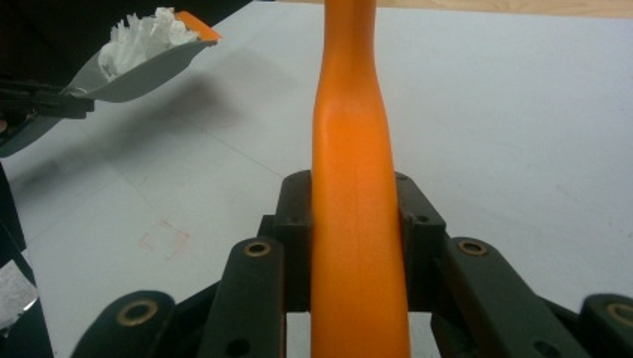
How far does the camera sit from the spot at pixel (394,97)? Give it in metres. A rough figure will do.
0.31 m
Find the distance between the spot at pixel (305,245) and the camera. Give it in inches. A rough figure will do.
3 in
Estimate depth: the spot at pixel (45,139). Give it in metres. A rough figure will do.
0.45 m
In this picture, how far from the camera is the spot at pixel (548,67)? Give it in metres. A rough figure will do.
0.28 m
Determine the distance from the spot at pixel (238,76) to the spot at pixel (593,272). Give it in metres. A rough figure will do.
0.40 m
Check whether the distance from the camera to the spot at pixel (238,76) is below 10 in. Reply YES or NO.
NO
